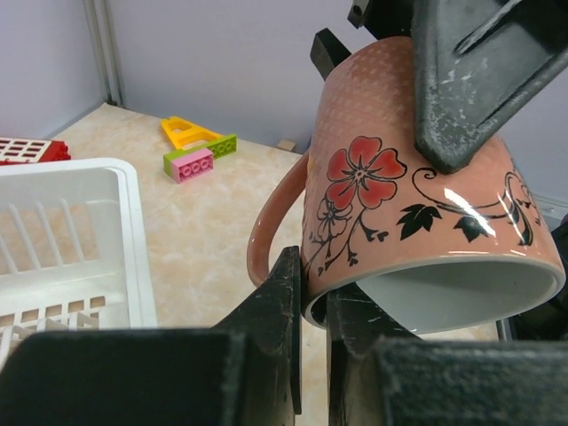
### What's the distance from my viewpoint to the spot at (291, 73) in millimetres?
Measured from the camera, the spot at (291, 73) is 674 millimeters away.

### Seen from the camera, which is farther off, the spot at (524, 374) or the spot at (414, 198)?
In this photo, of the spot at (524, 374) and the spot at (414, 198), the more distant one is the spot at (414, 198).

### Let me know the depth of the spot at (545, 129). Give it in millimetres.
The camera is separated from the spot at (545, 129) by 605 millimeters.

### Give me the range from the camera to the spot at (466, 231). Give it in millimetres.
Along the camera's viewing axis, the spot at (466, 231) is 93 millimeters out.

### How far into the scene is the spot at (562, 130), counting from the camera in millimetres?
The camera is separated from the spot at (562, 130) by 598 millimeters.

